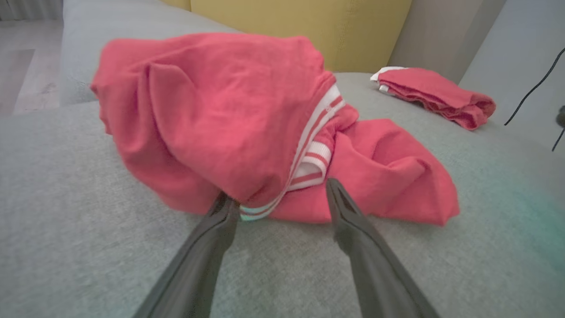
Which has more distance from the camera: point (100, 191) or the garment at (212, 114)?
=> point (100, 191)
How far away from the viewer does point (266, 173) sit in inches? Number only.
=> 4
Distance of point (480, 51) from the lens in inches? Number only.
=> 29
